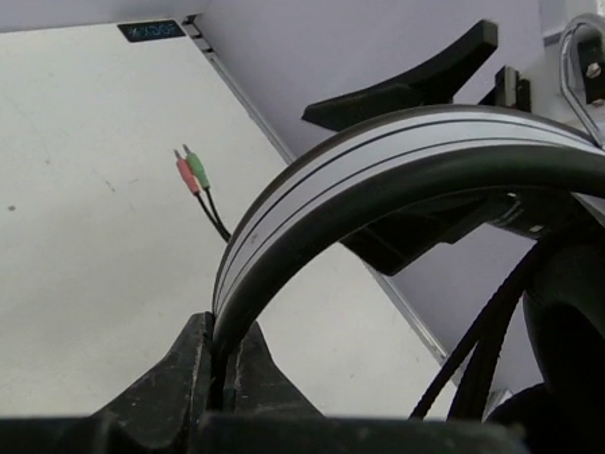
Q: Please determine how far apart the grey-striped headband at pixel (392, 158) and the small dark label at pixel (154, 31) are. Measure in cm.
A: Estimated: 74.0 centimeters.
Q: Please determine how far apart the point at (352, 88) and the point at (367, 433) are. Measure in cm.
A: Estimated: 75.9 centimeters.
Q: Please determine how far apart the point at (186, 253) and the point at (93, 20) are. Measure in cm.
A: Estimated: 35.1 centimeters.
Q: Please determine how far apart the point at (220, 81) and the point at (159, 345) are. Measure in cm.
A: Estimated: 43.2 centimeters.
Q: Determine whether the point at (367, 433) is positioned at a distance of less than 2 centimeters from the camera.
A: no
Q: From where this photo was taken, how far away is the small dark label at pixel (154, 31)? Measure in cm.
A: Around 75.9 centimeters.
